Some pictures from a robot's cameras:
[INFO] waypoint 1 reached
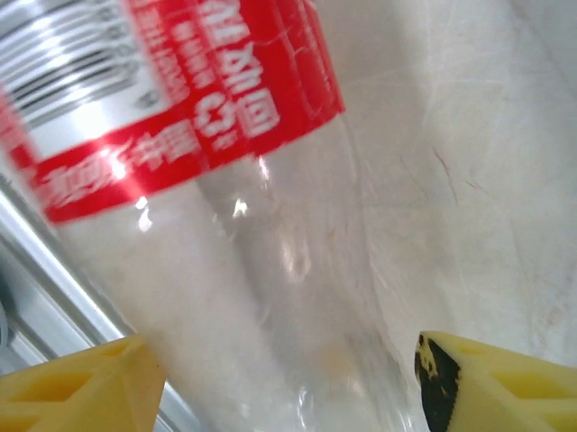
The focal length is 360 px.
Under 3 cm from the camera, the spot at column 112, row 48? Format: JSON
{"answer": false}
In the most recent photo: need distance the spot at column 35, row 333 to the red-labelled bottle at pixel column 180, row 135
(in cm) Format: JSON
{"answer_cm": 14.5}
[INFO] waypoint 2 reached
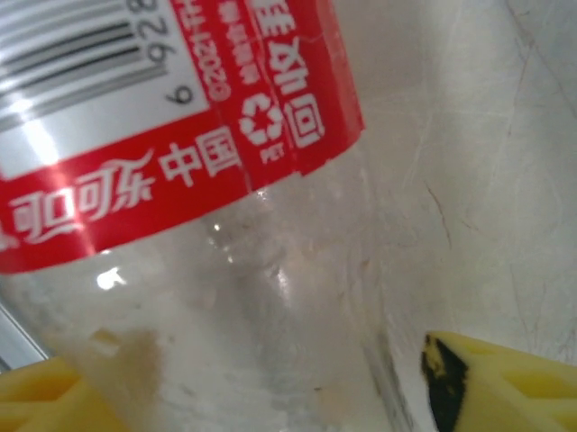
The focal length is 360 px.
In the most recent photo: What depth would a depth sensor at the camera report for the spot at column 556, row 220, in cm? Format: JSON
{"answer_cm": 8.4}
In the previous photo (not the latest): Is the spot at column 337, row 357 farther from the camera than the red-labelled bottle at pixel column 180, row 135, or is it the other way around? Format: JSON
{"answer": "spot at column 337, row 357"}
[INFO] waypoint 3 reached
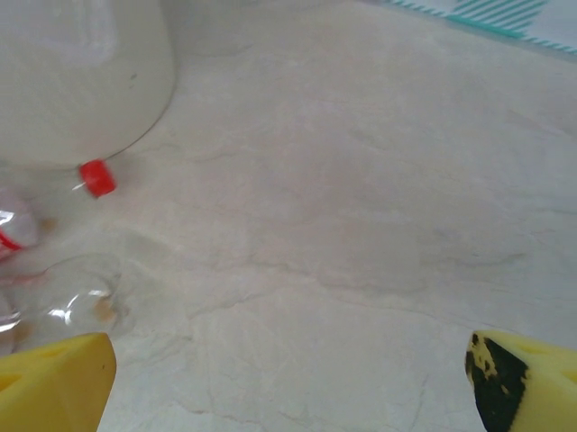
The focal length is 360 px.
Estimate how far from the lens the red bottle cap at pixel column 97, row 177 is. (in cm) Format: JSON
{"answer_cm": 29.2}
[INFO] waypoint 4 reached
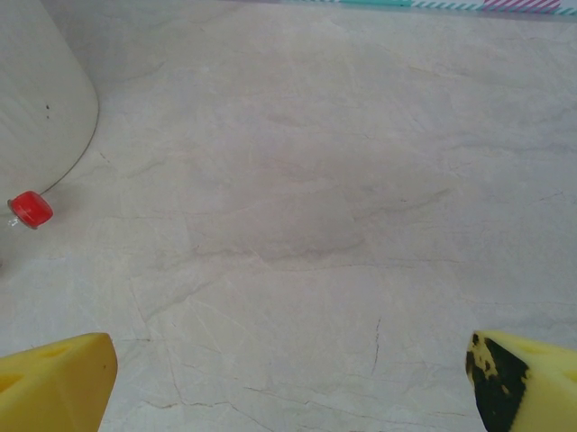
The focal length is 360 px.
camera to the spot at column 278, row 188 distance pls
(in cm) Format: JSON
{"answer_cm": 34.2}
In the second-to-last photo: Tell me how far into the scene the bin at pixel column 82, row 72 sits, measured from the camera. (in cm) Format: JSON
{"answer_cm": 25.0}
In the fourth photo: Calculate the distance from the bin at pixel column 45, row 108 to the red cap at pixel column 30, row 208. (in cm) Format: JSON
{"answer_cm": 8.8}
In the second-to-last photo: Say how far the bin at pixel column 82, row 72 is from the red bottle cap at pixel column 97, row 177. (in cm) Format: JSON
{"answer_cm": 8.3}
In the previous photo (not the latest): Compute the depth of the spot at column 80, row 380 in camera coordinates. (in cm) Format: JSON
{"answer_cm": 8.0}
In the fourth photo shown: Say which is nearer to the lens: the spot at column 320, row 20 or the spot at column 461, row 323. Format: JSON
{"answer": "spot at column 461, row 323"}
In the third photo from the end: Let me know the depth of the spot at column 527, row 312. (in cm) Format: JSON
{"answer_cm": 9.4}
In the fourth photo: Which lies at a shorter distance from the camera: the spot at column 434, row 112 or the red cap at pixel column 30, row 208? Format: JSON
{"answer": "red cap at pixel column 30, row 208"}
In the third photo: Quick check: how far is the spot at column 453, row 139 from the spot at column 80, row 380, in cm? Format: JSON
{"answer_cm": 36.7}
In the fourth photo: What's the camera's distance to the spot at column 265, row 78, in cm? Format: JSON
{"answer_cm": 40.1}
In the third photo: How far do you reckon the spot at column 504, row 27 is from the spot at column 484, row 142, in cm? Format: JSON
{"answer_cm": 17.8}
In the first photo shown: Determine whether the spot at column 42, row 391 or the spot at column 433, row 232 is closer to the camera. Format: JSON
{"answer": "spot at column 42, row 391"}
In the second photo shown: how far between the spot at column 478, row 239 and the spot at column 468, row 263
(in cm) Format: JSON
{"answer_cm": 0.7}
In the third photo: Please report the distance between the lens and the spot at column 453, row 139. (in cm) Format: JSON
{"answer_cm": 35.3}
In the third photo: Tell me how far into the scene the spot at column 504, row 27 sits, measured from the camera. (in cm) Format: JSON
{"answer_cm": 41.9}
